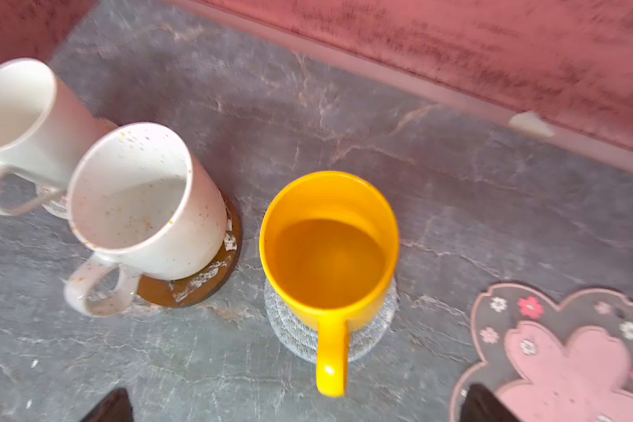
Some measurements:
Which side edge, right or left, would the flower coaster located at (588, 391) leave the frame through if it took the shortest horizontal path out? right
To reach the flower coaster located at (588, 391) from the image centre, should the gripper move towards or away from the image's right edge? towards
